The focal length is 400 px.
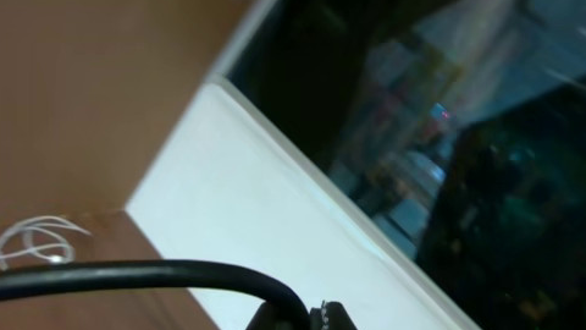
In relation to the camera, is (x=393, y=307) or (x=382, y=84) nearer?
(x=393, y=307)

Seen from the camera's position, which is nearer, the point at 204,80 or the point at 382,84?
the point at 204,80

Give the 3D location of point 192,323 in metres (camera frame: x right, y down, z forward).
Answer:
(-0.198, 0.312, 0.771)

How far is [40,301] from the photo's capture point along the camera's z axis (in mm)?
621

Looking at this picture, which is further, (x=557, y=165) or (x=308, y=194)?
(x=557, y=165)

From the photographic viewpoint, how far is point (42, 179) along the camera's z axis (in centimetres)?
67.6

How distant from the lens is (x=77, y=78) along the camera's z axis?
0.599m

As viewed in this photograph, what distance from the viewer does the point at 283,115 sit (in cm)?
99.3

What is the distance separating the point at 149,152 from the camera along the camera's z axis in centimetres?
83.0

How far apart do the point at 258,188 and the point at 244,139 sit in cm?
9.7

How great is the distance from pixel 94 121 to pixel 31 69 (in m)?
0.145

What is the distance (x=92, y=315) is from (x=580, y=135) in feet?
3.489

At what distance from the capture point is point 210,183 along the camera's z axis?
31.61 inches

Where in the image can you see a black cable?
[130,275]

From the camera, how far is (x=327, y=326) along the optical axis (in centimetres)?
7.8

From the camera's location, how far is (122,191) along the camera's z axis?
2.799 ft

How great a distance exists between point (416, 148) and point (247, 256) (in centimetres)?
47.3

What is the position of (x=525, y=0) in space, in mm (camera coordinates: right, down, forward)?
(531, -374, 903)
